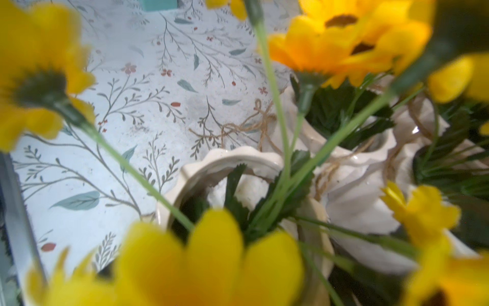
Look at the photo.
the sunflower pot at pixel <354, 166> side relative to gripper (left/right): right
the sunflower pot at pixel <354, 166> along-axis offset from the fingertips: 38 mm
wrist image vertical delta from the gripper's centerline to the sunflower pot at pixel <354, 166>: 26 mm up
